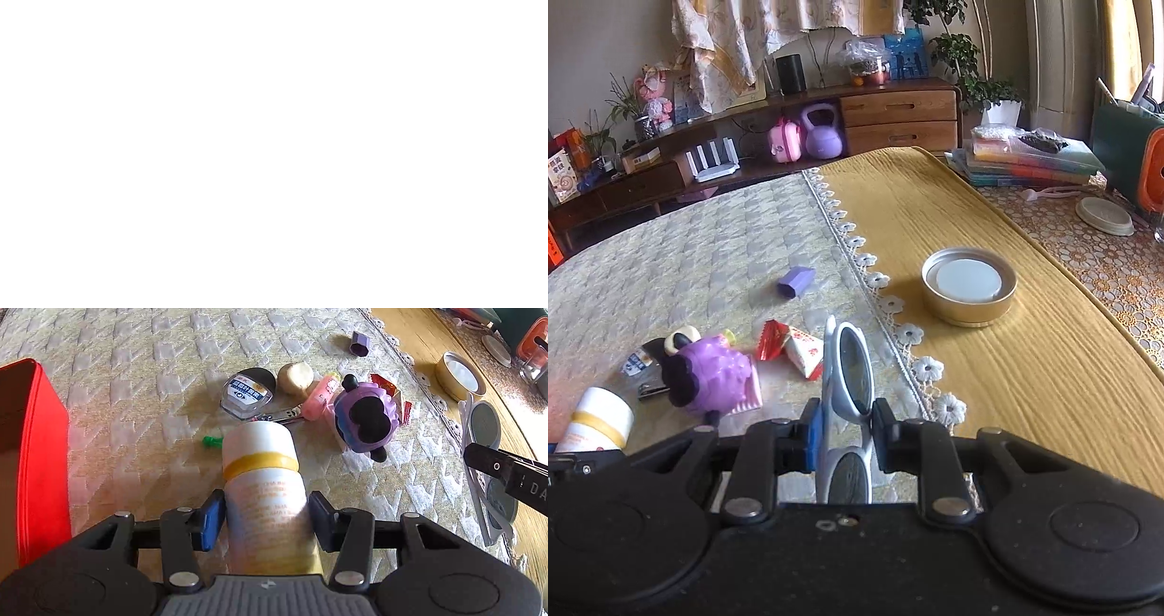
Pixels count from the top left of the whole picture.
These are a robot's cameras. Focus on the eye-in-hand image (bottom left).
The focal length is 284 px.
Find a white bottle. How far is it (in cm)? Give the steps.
Position in the image: (266, 486)
Edge pixels: (225, 500), (306, 497)
Size in pixels = √((306 − 225)² + (500 − 497)²) = 81 px
Actual size ≈ 3.9 cm
Distance = focal length × actual size ÷ size in pixels = 284 × 3.9 ÷ 81 = 13.7 cm
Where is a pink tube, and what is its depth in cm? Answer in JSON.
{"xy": [321, 398], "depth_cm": 22.2}
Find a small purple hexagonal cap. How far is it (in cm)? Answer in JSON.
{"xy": [360, 343], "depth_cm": 28.5}
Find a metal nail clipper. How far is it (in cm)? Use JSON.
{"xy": [280, 414], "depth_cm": 22.6}
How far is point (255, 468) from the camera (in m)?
0.136
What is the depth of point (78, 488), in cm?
17.0
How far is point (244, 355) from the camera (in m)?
0.266
